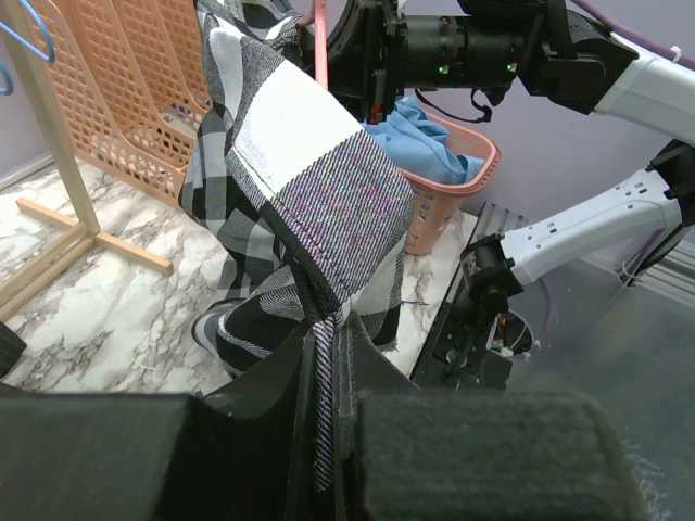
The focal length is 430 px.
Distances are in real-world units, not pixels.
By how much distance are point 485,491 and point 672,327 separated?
0.91 metres

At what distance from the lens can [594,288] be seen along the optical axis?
2.524 ft

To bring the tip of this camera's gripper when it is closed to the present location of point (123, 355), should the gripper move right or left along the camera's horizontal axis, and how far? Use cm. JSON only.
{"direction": "left", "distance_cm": 28.6}

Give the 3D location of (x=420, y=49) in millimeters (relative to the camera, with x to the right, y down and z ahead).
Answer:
(55, -173, 338)

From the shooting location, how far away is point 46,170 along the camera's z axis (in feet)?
2.41

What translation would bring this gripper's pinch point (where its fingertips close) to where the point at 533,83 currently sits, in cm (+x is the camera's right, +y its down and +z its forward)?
(16.0, -17.3, 20.6)

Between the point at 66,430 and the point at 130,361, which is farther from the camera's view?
the point at 130,361

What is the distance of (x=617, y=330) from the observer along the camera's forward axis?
0.71 meters

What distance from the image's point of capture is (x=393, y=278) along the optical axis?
151mm

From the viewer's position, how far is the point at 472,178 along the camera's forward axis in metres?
0.65

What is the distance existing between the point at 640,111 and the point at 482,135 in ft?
1.13

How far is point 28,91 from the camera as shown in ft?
1.54

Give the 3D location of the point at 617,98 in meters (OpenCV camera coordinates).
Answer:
(0.237, -0.150, 0.375)

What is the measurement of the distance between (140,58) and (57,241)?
39.0 centimetres

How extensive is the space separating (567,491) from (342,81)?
373 millimetres

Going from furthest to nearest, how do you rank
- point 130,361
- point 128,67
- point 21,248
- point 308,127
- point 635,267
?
point 635,267 > point 128,67 > point 21,248 > point 130,361 > point 308,127

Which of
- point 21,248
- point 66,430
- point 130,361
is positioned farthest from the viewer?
point 21,248

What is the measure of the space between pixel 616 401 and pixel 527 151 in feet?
1.44

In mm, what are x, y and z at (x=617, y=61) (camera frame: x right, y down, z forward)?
(221, -170, 349)

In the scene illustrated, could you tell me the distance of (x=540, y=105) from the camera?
71.0 centimetres

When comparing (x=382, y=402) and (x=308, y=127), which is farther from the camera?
(x=308, y=127)

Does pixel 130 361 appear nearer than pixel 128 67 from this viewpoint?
Yes

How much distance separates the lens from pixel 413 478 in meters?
0.03

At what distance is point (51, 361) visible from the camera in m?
0.52

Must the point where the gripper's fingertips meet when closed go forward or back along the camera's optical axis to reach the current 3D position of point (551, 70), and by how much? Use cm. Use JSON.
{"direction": "forward", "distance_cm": 19.2}

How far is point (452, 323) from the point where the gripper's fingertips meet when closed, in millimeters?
534

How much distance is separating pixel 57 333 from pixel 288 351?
57.8 cm
